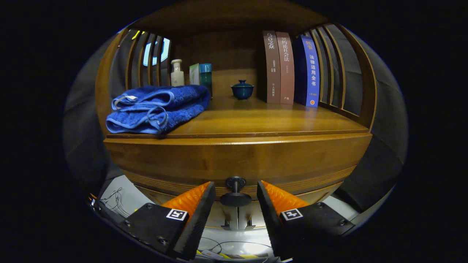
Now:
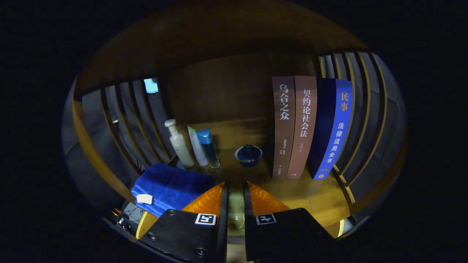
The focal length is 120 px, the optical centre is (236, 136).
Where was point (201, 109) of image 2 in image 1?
[201, 62]
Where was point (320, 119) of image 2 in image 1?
[297, 58]
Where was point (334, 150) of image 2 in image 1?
[314, 74]
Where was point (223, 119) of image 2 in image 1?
[219, 70]
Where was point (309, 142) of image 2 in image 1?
[292, 66]
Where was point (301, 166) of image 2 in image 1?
[291, 87]
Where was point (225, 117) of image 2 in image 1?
[221, 68]
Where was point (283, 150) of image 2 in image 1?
[274, 68]
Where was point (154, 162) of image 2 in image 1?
hidden
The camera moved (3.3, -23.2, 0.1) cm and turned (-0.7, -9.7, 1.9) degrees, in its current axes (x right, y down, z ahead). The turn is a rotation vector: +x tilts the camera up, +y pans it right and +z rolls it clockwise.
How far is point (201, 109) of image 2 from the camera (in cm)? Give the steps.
Match in image 1: (201, 62)
Lens distortion: too large to triangulate
Depth by eye ≈ 38.7 cm
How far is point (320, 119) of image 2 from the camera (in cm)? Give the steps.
Match in image 1: (297, 58)
Lens distortion: too large to triangulate
Depth by eye ≈ 20.6 cm
